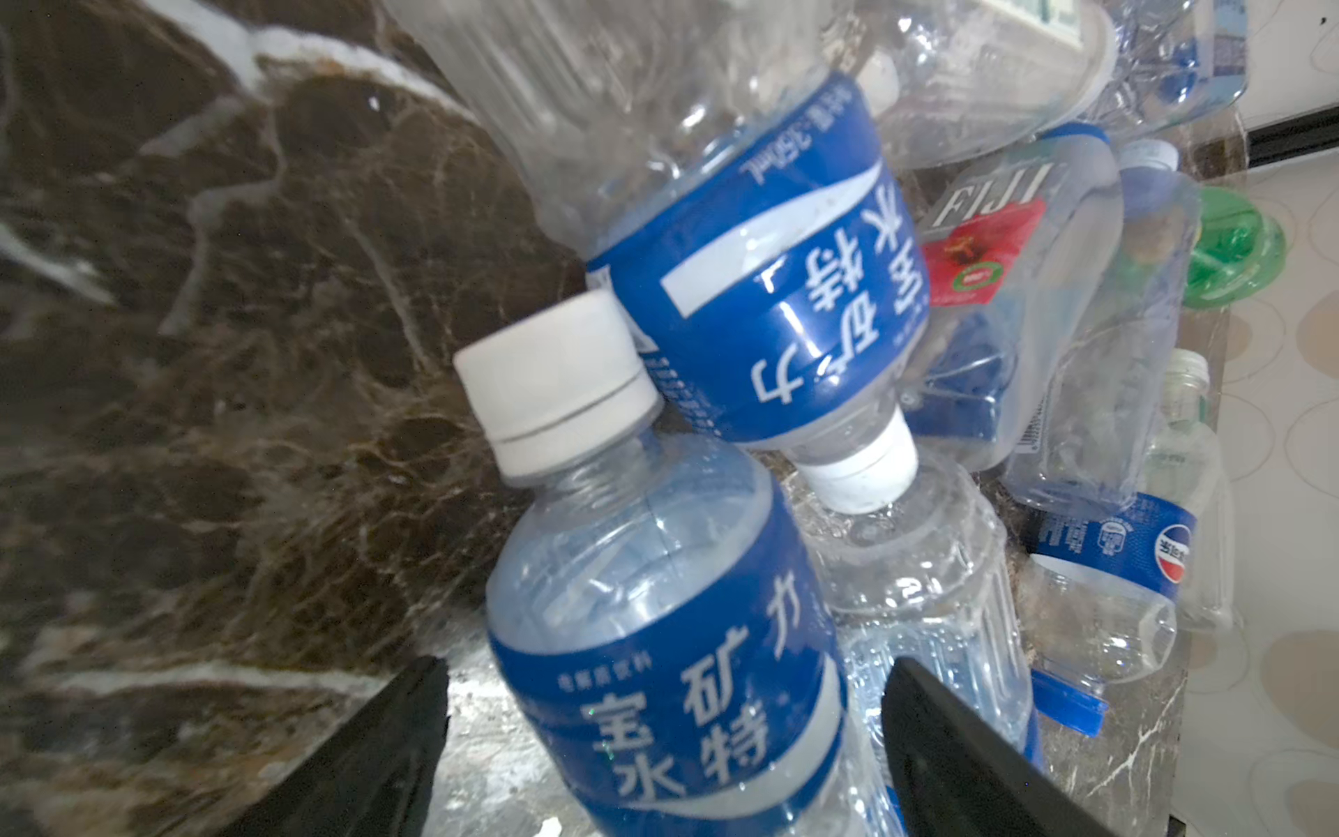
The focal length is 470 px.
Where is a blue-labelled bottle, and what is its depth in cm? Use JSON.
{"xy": [637, 579], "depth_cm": 6.9}
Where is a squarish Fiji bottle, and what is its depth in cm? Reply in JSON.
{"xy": [1015, 239], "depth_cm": 13.7}
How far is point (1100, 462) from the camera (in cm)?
20.6
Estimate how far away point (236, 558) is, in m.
0.087
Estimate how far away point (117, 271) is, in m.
0.078
